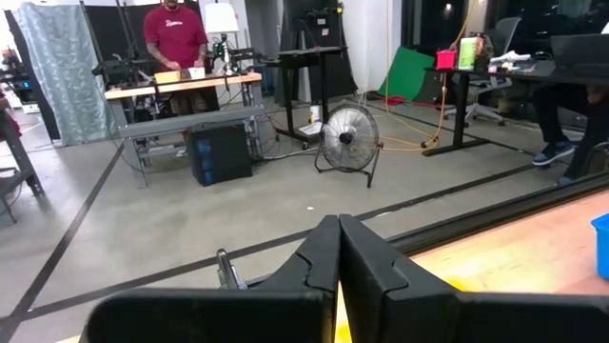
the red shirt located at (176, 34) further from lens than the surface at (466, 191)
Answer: yes
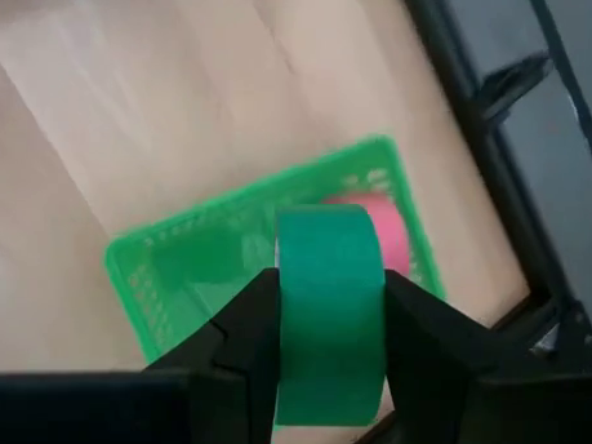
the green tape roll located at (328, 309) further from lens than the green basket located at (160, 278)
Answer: no
